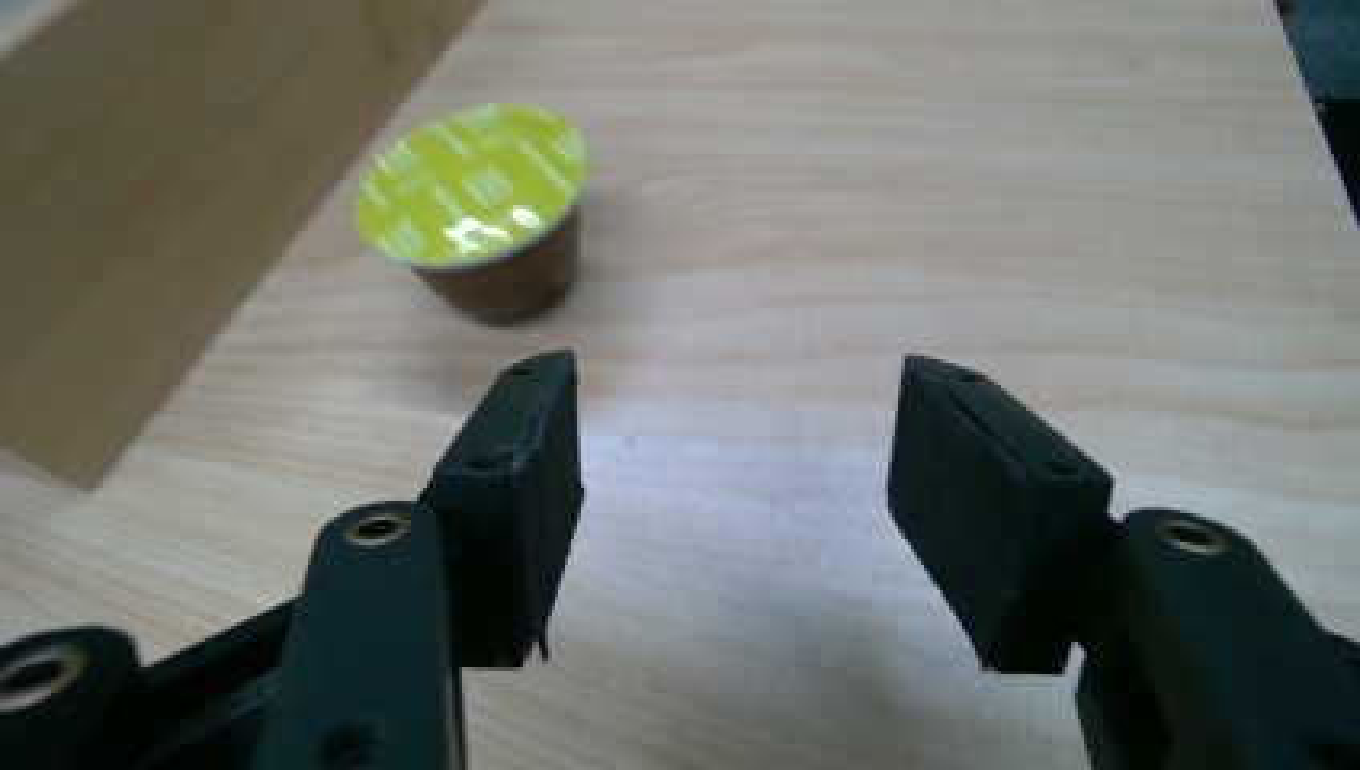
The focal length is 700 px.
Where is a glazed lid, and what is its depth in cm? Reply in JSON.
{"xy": [473, 184], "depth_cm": 15.3}
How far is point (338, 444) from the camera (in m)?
0.162
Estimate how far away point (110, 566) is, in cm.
15.1
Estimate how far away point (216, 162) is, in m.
0.178
